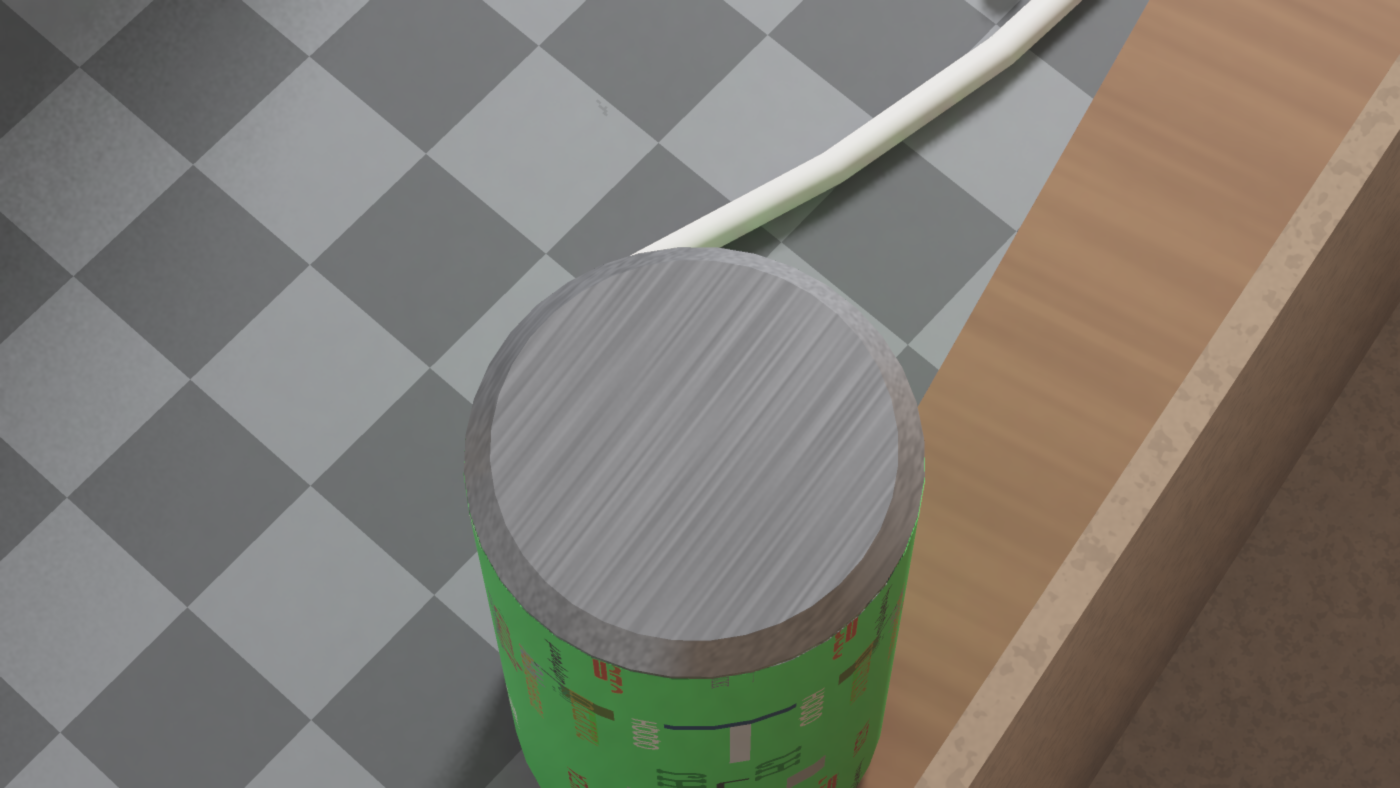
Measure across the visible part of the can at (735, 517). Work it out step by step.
Real span: about 6.3 cm
Edge pixels: (470, 517), (918, 517)
Span in pixels = 918 - 470 = 448 px
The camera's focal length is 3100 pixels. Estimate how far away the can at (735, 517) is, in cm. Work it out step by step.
Distance from the camera = focal length * real span / span in pixels = 3100 * 6.3 / 448 = 43.6 cm
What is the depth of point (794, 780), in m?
0.496
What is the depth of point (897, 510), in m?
0.437
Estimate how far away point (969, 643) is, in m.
0.556
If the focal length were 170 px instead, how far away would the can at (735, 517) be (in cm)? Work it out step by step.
Distance from the camera = focal length * real span / span in pixels = 170 * 6.3 / 448 = 2.4 cm
